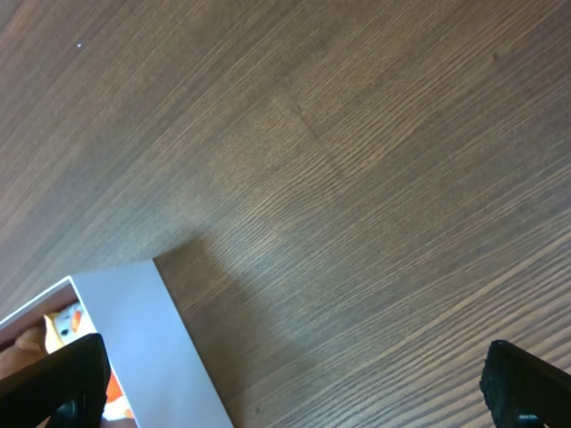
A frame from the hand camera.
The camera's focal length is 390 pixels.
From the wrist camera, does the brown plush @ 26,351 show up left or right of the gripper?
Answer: left
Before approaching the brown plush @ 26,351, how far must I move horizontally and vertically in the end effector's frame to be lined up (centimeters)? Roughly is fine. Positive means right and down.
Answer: [-25, 19]
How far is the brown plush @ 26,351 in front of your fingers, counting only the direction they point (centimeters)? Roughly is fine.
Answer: 19
